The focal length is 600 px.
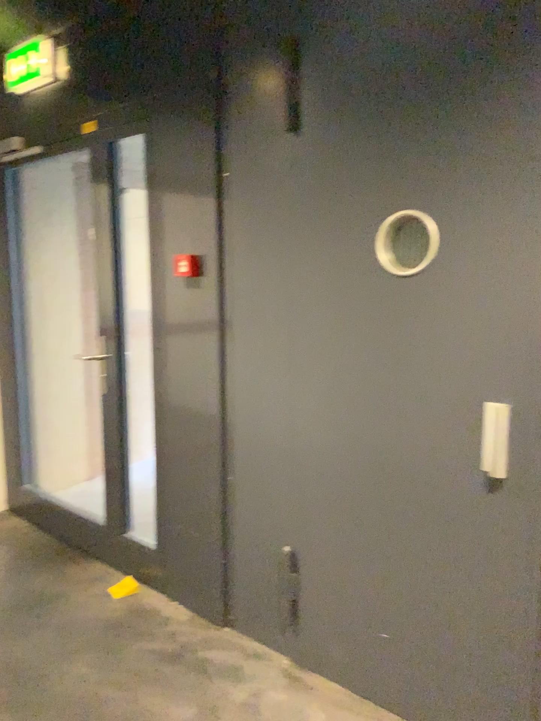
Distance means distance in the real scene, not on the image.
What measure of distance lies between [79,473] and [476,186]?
10.5 ft

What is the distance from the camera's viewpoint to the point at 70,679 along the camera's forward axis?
86.0 inches

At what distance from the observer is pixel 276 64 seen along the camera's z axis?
2.06 metres

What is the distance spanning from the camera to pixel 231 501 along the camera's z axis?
2424 millimetres

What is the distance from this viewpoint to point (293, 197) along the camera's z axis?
206 cm

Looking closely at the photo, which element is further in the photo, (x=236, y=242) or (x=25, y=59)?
(x=25, y=59)

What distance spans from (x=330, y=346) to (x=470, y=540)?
0.74 metres

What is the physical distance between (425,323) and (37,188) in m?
2.90

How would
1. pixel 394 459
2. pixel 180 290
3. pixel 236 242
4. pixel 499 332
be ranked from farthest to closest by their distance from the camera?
pixel 180 290 → pixel 236 242 → pixel 394 459 → pixel 499 332

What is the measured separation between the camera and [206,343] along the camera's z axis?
2.43 meters

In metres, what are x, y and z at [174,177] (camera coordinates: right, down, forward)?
(-0.38, -0.72, 2.38)

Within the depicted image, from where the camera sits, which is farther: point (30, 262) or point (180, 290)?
point (30, 262)

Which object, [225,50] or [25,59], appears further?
[25,59]

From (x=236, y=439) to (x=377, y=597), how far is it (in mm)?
775

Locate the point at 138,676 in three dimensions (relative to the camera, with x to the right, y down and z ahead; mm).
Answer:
(-489, 1162, 2195)

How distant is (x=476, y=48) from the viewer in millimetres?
1617

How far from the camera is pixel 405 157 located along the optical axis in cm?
178

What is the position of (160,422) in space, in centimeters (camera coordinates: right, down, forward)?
(-47, 27, 253)

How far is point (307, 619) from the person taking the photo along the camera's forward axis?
2.22 meters

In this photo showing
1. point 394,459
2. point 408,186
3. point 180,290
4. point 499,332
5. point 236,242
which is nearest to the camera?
point 499,332

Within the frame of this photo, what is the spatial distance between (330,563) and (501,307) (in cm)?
108

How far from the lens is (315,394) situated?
6.84 feet

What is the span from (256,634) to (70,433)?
2079 mm
